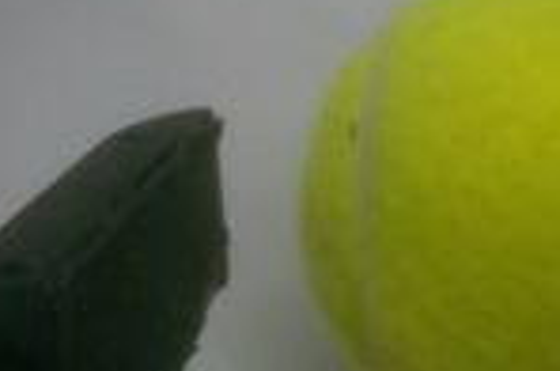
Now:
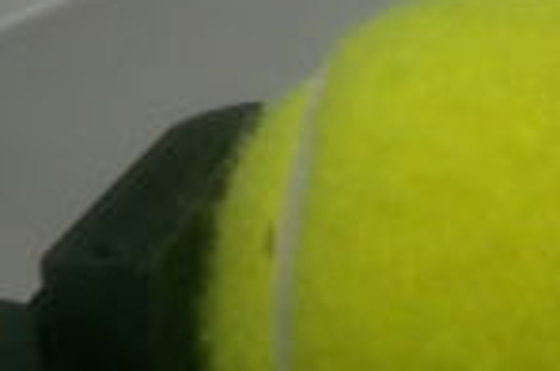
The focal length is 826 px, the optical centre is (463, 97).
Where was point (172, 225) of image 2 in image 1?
on the gripper
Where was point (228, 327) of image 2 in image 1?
on the gripper
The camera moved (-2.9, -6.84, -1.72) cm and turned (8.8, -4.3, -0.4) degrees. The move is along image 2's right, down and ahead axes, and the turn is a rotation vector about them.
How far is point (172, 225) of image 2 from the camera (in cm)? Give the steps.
Match in image 1: it moves with the camera, so can't triangulate
Depth by eye ≈ 6.8 cm
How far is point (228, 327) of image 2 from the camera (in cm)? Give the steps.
Match in image 1: it moves with the camera, so can't triangulate
Depth by eye ≈ 6.6 cm
